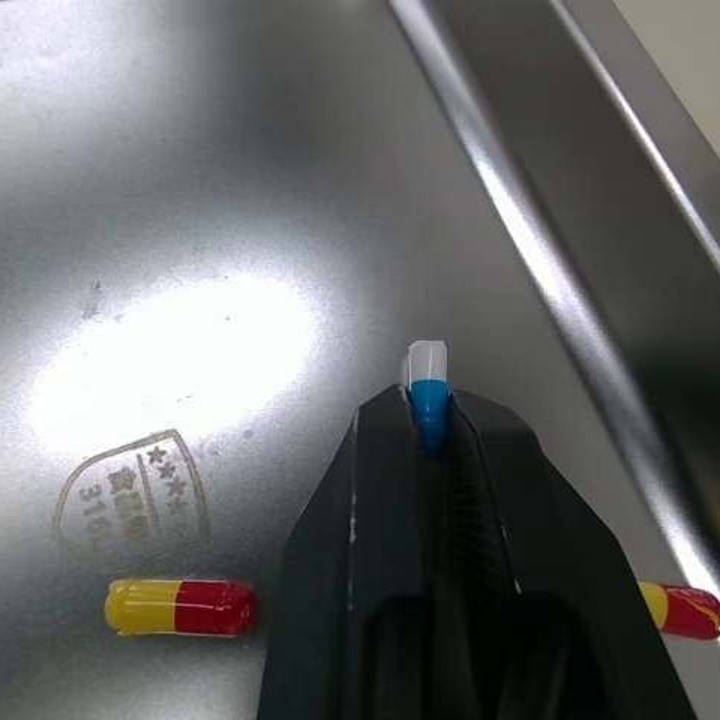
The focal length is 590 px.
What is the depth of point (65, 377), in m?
0.110
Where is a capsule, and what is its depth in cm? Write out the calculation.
Position in the image: (138, 606)
Endpoints: (105, 607), (255, 607)
Size in the image = 255 - 105 = 150 px
True size ~ 2.3 cm
Distance = focal length * true size / size in the image = 590 * 2.3 / 150 = 9.0 cm
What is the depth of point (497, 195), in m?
0.134
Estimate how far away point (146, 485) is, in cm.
10.6
